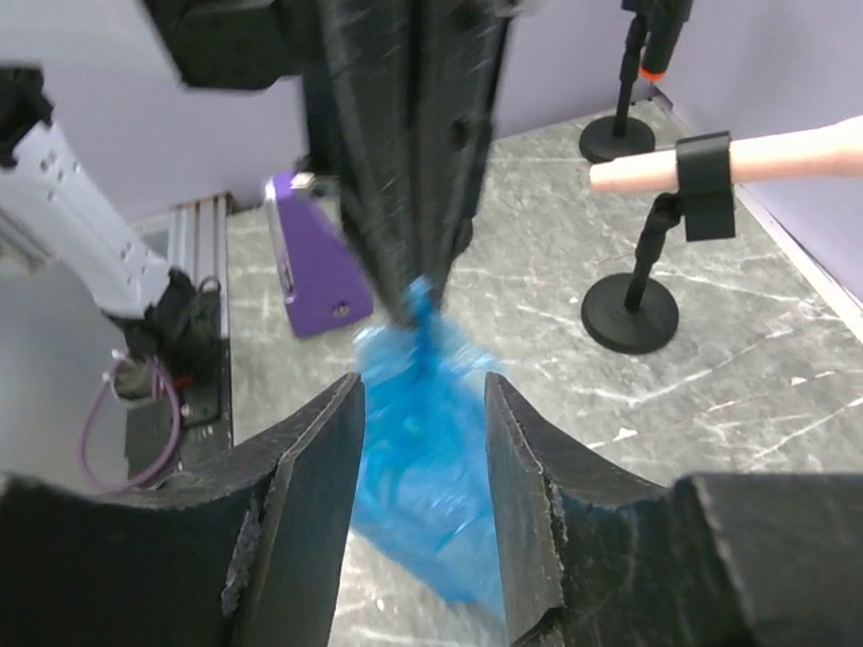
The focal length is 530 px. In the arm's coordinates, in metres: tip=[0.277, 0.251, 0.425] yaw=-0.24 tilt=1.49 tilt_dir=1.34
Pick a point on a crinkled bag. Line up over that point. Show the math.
Crinkled bag: pixel (441, 401)
Spot straight below the gripper: (488, 599)
Error right in the image ≈ 0.002 m
Error up in the image ≈ 0.014 m
Image right, in the arm's axes = (cos(yaw), sin(yaw)) = (cos(-0.24), sin(-0.24)) = (0.971, -0.238)
Image up, in the arm's axes = (-sin(yaw), cos(yaw)) = (0.238, 0.971)
Move = error right * image right + error up * image up = 0.002 * (0.971, -0.238) + 0.014 * (0.238, 0.971) = (0.005, 0.013) m
Goal = tip + move = (0.277, 0.251) + (0.005, 0.013) = (0.282, 0.264) m
Distance to move = sqrt(0.005^2 + 0.013^2) = 0.014 m
Lined up before the move (within 0.02 m)? 0.014 < 0.02, so yes
